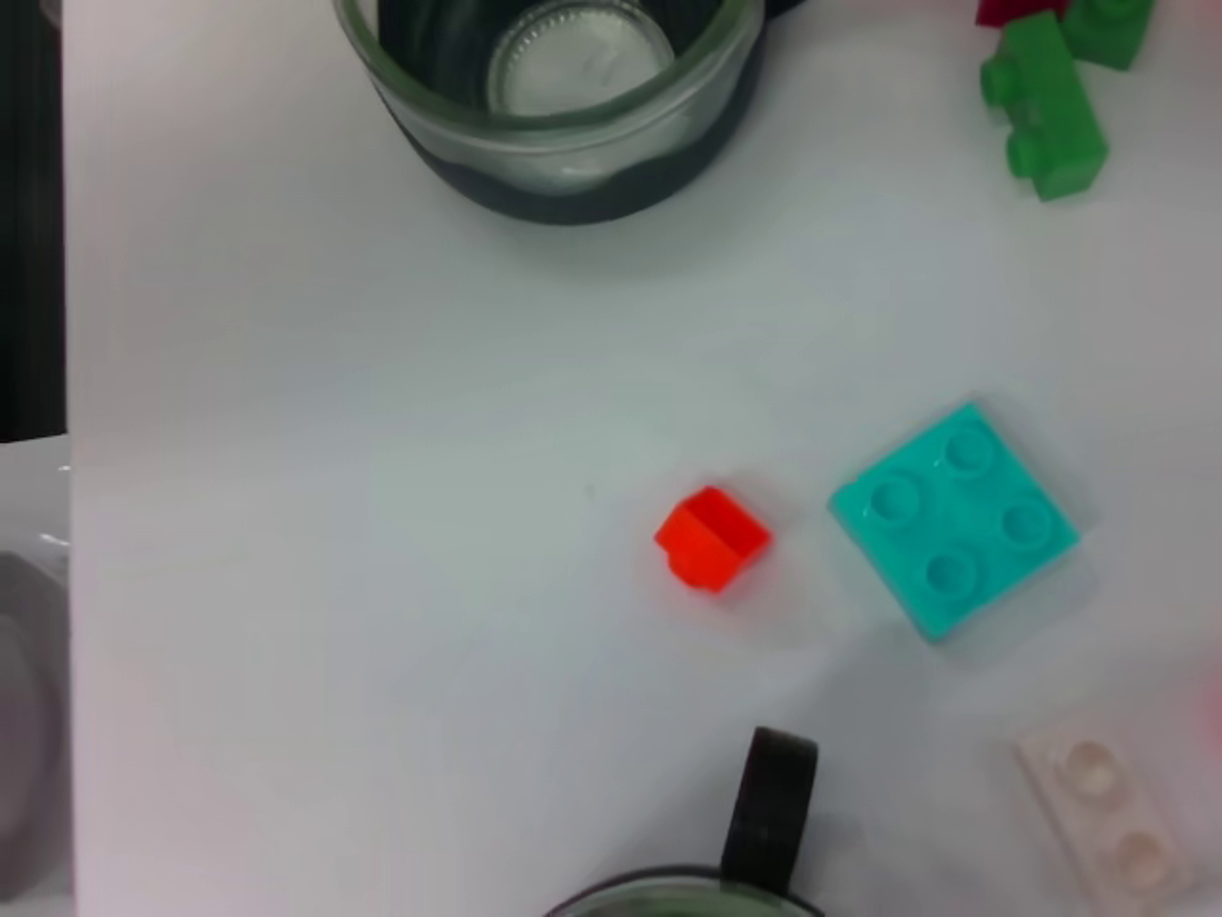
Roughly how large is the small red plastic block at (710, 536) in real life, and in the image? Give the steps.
True size ≈ 1.8 cm
Opposite edges: (674, 573), (740, 507)
Size in the image = sqrt((740 - 674)^2 + (573 - 507)^2) = 93 px
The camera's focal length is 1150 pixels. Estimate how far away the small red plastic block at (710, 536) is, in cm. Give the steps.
Distance from the camera = focal length * true size / size in the image = 1150 * 1.8 / 93 = 22.3 cm
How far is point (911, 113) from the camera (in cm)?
23.8
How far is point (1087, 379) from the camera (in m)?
0.22
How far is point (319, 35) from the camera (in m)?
0.26
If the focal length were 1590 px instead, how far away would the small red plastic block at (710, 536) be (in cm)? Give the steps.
Distance from the camera = focal length * true size / size in the image = 1590 * 1.8 / 93 = 30.8 cm
